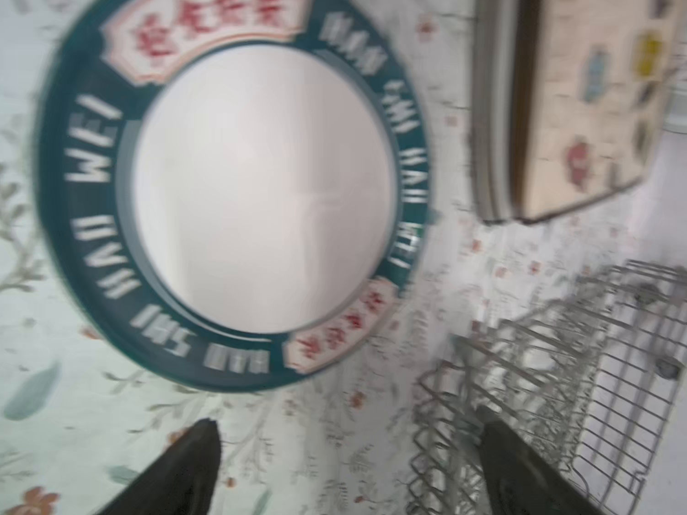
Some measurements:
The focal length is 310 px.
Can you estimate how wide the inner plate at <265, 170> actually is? 0.130 m
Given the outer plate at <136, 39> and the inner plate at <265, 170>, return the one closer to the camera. the outer plate
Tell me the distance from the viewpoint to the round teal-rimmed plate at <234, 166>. 0.146 m
